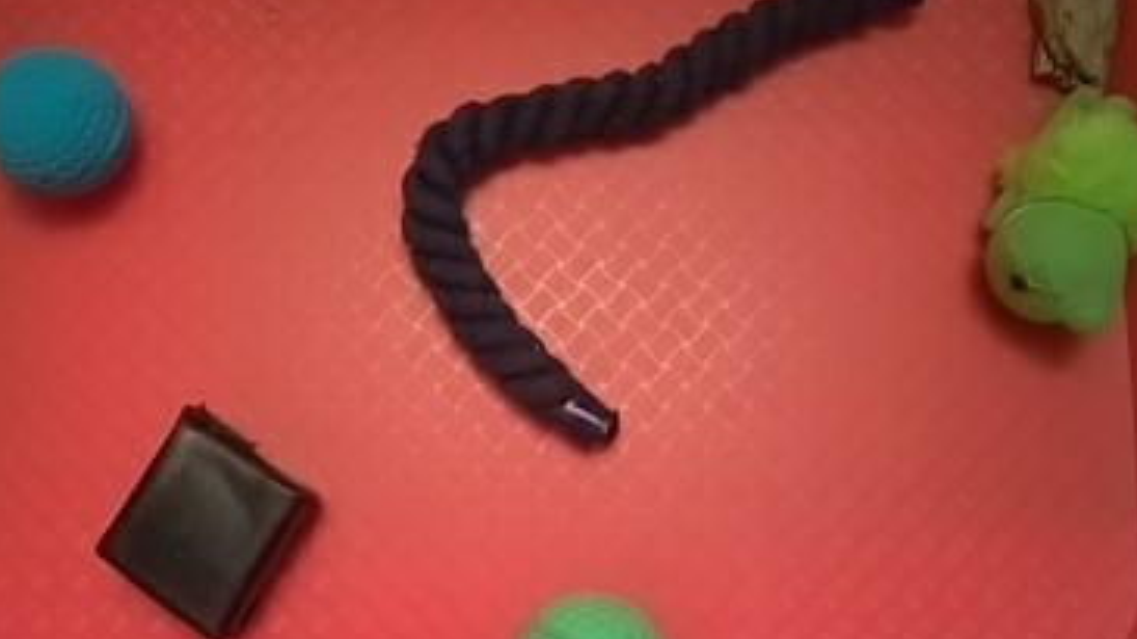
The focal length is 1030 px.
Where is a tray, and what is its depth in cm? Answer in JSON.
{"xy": [780, 553], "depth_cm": 28.2}
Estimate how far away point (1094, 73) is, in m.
0.286
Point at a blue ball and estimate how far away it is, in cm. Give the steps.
Position in the image: (57, 120)
Edge pixels: (56, 48), (56, 197)
Apparent span = 197 − 48 = 149 px
True span ≈ 4.0 cm
Distance = focal length × true span / apparent span = 1030 × 4.0 / 149 = 27.7 cm
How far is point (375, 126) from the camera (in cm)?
29.5
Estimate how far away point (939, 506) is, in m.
0.283
